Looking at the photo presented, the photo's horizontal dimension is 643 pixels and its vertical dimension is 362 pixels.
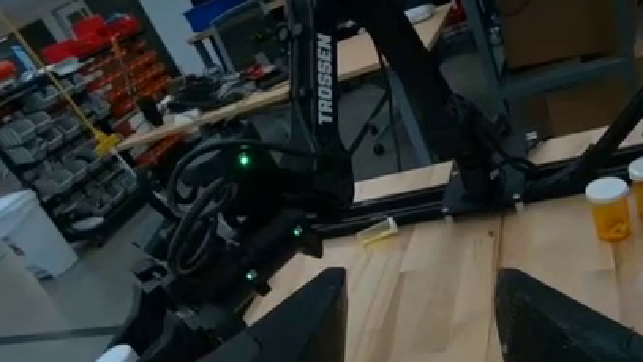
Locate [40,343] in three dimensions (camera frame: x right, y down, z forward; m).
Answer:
(-1.549, 0.908, 2.978)

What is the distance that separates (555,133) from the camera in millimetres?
2275

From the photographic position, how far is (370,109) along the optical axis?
3739mm

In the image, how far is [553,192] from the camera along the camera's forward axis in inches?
27.44

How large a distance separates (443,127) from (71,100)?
3.797m

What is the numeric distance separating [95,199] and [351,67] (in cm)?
271.2

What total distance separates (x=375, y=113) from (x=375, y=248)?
2.771 meters

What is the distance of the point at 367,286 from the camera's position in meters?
0.719

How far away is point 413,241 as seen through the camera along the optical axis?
2.521 feet

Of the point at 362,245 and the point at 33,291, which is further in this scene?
the point at 33,291

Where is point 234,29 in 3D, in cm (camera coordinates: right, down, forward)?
(-56.2, -100.2, 353.1)

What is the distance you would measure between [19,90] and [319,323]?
4347 millimetres

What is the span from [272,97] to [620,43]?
60.78 inches

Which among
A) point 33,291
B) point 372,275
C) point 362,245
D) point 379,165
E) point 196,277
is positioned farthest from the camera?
point 33,291

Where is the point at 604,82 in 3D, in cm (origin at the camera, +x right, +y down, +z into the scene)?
(123.2, -43.0, 211.3)

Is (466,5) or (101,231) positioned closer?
(466,5)

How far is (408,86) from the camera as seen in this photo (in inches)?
25.66

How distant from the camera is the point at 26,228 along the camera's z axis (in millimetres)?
3628

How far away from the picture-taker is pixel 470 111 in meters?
0.688

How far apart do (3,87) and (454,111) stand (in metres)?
3.870

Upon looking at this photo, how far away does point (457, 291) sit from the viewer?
624 mm

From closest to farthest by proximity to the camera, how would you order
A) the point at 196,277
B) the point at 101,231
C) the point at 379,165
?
the point at 196,277 < the point at 379,165 < the point at 101,231

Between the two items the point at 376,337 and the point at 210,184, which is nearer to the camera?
the point at 210,184
